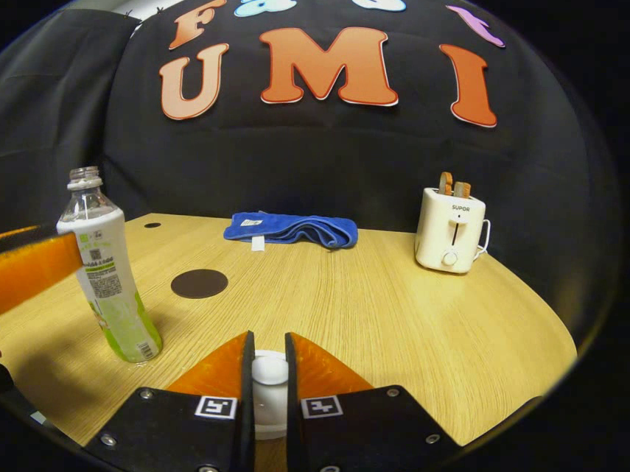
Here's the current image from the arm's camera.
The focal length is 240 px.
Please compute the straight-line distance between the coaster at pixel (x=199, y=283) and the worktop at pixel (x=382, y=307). 11.8 inches
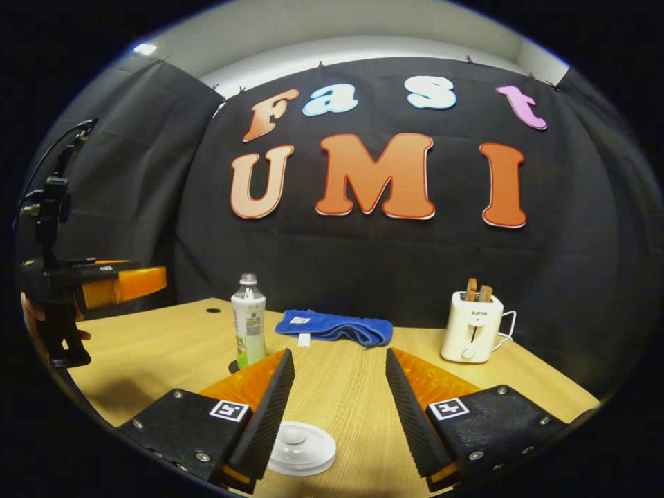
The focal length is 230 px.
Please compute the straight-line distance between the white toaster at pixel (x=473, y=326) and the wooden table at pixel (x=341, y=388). 12.1 inches
